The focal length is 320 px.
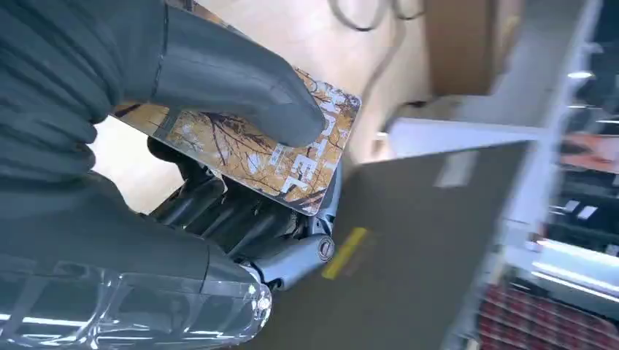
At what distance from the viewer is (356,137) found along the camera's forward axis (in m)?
0.479

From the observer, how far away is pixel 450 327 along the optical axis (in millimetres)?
211

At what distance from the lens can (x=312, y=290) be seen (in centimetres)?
32.0

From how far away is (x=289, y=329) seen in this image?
0.293 m

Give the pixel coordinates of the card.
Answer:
[281, 156]

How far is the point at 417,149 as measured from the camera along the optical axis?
0.514 meters
